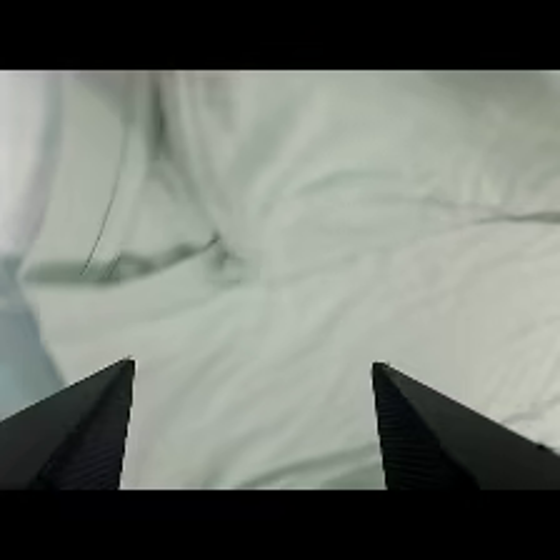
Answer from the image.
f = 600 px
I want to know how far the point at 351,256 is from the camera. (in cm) Maybe 28.3cm.
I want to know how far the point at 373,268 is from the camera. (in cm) Maybe 29.5cm.
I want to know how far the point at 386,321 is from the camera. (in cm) Maybe 32.2cm.
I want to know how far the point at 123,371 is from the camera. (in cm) Maybe 11.2cm.
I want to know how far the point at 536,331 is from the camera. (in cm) Maybe 40.3cm.
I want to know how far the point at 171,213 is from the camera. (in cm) Maybe 22.6cm.
